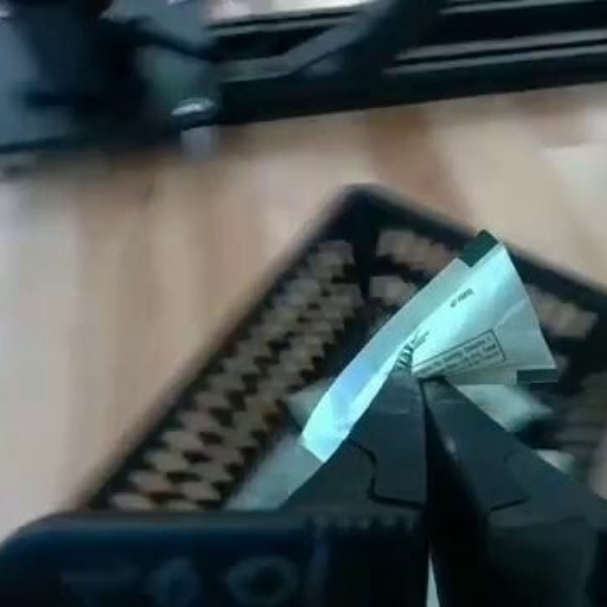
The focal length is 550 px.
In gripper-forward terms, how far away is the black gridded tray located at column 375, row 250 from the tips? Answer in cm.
9.9 cm.
